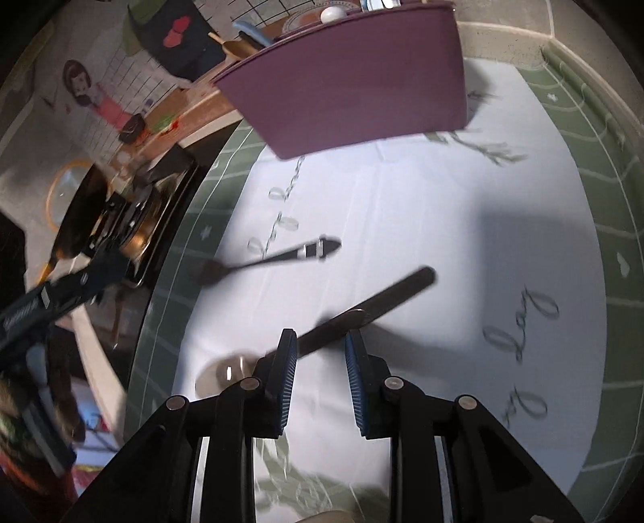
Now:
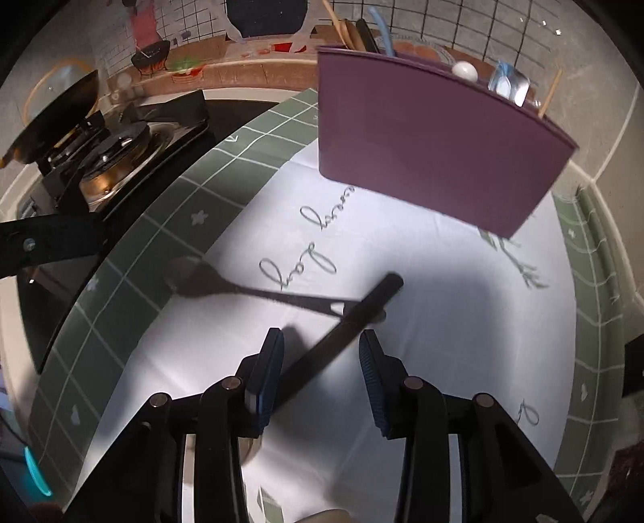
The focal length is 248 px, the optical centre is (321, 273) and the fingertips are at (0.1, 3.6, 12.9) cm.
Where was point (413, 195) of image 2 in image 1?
[350, 137]
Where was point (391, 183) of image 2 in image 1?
[328, 137]
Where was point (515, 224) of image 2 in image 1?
[460, 112]
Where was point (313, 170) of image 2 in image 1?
[273, 159]
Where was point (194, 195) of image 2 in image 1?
[199, 218]
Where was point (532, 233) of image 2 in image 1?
[497, 113]
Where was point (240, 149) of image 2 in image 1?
[222, 169]
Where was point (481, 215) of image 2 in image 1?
[418, 121]
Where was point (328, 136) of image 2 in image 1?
[266, 131]
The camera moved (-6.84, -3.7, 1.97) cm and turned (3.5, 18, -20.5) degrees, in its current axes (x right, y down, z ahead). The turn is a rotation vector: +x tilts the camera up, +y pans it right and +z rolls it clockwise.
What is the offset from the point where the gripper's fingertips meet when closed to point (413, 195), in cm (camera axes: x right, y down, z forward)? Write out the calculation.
Match in image 1: (350, 137)
Lens distortion: large, but it mostly cancels out here
With the camera's turn undone = (350, 137) rotated by (-3.5, -18, 20.5) degrees = (315, 162)
Shift in x = 315 - 413 = -98 px
Pixels from centre = 315 - 321 = -6 px
Depth = (focal length * move right - pixels from centre * move ahead) / shift = (248 * (-6.84) - (-6) * 1.97) / (-98) = (-1696.32 - (-11.82)) / (-98) = -1684.5 / (-98) = 17.2 cm
Right of the camera ≈ 7.0 cm
Down from the camera ≈ -5.9 cm
From the fingertips = (right, down, depth) - fingertips = (7.0, -5.9, 17.2) - (0.1, 3.6, 12.9) = (6.9, -9.5, 4.3) cm
Between the fingers? no
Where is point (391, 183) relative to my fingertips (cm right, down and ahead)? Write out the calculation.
Match in image 1: (328, 137)
Lens distortion: large, but it mostly cancels out here
With the camera's turn undone = (328, 137) rotated by (-3.5, -18, 20.5) degrees = (296, 152)
Shift in x = 296 - 391 = -95 px
Pixels from centre = 296 - 321 = -25 px
Depth = (focal length * move right - pixels from centre * move ahead) / shift = (248 * (-6.84) - (-25) * 1.97) / (-95) = (-1696.32 - (-49.25)) / (-95) = -1647.07 / (-95) = 17.3 cm
Right of the camera ≈ 5.3 cm
Down from the camera ≈ -6.8 cm
From the fingertips = (right, down, depth) - fingertips = (5.3, -6.8, 17.3) - (0.1, 3.6, 12.9) = (5.2, -10.4, 4.4) cm
Between the fingers? no
